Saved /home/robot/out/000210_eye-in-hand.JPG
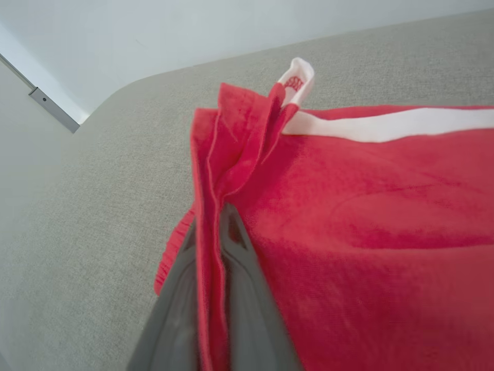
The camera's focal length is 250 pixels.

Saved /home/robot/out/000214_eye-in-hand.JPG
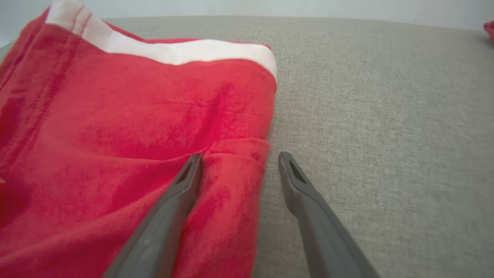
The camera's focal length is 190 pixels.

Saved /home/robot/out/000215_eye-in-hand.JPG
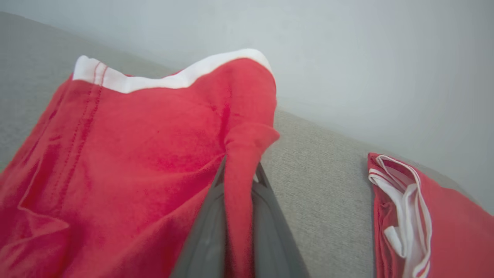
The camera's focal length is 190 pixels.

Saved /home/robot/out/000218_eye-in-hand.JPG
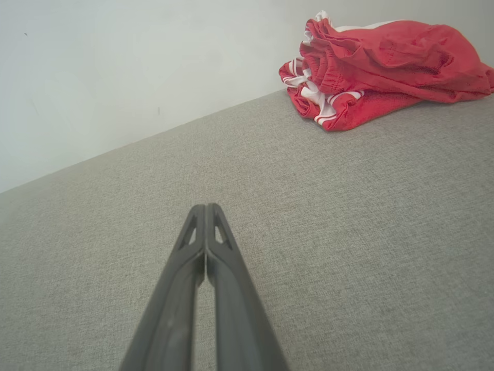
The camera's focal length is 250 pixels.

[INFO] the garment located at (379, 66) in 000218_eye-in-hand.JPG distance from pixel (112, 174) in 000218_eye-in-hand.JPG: 34 centimetres.
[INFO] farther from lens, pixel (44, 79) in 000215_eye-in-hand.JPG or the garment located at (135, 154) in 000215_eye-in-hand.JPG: Pixel (44, 79) in 000215_eye-in-hand.JPG.
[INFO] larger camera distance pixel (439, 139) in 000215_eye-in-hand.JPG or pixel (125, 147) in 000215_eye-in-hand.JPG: Pixel (439, 139) in 000215_eye-in-hand.JPG.
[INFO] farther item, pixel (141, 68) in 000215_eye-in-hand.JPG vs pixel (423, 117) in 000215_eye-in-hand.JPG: Pixel (423, 117) in 000215_eye-in-hand.JPG.
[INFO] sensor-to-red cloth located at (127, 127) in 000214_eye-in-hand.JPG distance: 10 centimetres.
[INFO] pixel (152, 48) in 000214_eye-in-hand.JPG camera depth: 12 centimetres.
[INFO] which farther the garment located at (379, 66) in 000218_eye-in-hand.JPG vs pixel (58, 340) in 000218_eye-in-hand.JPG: The garment located at (379, 66) in 000218_eye-in-hand.JPG.
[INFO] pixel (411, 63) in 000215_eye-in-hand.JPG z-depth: 32 centimetres.
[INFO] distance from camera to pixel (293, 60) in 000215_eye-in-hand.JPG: 37 centimetres.
